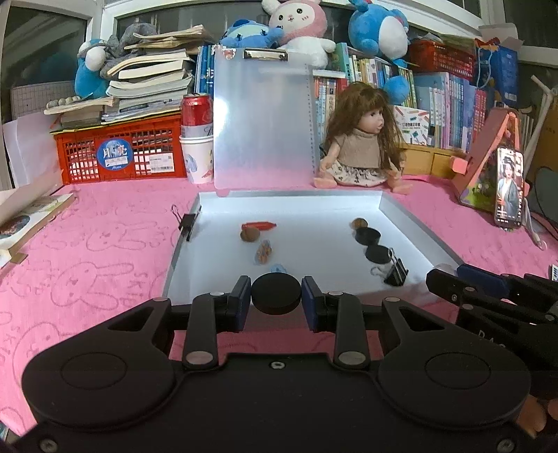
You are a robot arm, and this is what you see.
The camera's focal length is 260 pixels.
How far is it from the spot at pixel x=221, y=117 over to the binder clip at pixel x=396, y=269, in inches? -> The distance is about 17.0 in.
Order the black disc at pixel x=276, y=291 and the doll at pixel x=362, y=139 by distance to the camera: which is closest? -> The black disc is nearer the lens.
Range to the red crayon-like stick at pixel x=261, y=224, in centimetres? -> I'd say 34.7 cm.
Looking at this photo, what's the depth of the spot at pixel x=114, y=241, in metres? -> Its depth is about 0.309 m.
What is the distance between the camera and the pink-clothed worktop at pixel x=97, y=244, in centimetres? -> Close to 30.0 cm.
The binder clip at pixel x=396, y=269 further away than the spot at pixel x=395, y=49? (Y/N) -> N
